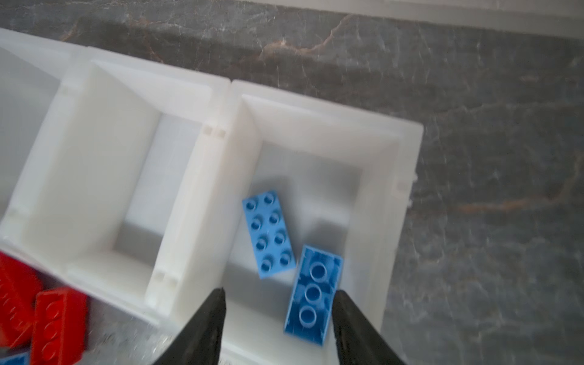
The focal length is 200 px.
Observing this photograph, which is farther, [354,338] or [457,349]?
[457,349]

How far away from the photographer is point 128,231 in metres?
0.210

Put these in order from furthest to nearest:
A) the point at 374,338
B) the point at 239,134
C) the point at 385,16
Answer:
the point at 385,16 → the point at 239,134 → the point at 374,338

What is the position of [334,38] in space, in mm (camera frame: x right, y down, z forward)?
(58, -143, 215)

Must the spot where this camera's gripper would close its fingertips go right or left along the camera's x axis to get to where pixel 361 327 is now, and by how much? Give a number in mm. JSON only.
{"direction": "right", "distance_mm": 30}

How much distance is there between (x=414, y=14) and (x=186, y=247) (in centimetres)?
29.5

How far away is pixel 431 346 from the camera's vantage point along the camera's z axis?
16.6 cm

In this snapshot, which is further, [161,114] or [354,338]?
[161,114]

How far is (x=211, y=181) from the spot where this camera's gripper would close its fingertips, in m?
0.072

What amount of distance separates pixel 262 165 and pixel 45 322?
246 mm

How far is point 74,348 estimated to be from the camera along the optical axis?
0.192 m

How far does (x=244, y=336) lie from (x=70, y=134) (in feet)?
0.616

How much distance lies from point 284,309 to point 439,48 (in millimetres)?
275

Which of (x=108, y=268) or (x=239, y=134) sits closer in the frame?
(x=239, y=134)

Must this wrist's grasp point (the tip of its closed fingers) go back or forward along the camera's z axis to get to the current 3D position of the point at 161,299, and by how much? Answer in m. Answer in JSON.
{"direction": "forward", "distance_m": 0.023}

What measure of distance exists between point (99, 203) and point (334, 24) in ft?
0.931

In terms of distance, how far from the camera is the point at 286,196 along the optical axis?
0.194m

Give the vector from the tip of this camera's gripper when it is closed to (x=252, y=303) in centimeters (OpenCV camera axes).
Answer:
(-2.3, 5.1, 8.9)

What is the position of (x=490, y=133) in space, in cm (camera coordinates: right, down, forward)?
(19.0, -4.2, 18.3)

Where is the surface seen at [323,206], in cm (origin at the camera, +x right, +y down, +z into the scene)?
(4.0, 2.1, 18.8)

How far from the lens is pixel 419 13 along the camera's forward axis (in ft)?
0.695

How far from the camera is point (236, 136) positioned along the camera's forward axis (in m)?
0.138

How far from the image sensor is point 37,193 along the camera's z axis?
0.464 ft

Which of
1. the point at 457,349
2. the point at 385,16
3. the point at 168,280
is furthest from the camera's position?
the point at 385,16

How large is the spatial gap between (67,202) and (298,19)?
269 mm

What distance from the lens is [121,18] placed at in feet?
0.841

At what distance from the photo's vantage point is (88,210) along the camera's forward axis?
0.177 m
